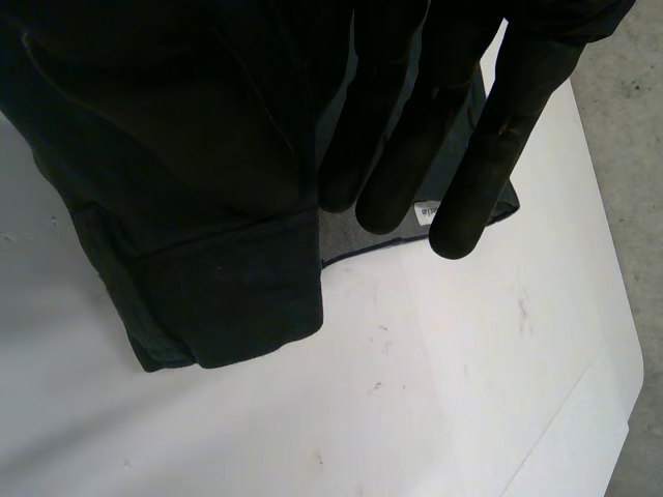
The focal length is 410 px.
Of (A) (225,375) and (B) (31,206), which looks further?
(A) (225,375)

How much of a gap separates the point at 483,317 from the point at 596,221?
1.308 ft

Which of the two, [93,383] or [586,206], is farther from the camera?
[586,206]

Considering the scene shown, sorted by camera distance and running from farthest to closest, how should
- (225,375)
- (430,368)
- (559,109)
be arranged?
(559,109) > (430,368) > (225,375)

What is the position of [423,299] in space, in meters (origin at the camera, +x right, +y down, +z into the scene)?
(0.066, 0.038, 0.284)

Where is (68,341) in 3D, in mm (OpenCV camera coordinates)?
(-93, 34, 145)

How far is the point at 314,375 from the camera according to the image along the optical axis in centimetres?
21.3

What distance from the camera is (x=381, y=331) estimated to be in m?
0.252

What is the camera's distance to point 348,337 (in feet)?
0.766

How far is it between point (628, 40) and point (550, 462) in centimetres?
58.5

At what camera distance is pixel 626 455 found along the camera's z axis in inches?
27.85

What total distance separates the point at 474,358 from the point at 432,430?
0.074 m

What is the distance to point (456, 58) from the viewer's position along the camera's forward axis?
0.116 m

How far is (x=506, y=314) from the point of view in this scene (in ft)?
1.182

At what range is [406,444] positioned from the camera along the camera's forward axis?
0.250 meters

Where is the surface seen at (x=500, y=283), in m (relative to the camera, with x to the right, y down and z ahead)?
(0.154, 0.034, 0.363)

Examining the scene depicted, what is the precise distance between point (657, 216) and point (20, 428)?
2.510 ft

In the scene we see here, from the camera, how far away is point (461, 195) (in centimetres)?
12.1

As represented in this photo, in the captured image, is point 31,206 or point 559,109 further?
point 559,109

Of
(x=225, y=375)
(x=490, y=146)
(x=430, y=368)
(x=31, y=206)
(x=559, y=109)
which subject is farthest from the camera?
(x=559, y=109)

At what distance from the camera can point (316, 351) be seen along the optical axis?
217mm

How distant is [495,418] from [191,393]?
9.94 inches

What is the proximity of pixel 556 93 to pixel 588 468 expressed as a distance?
0.478 metres
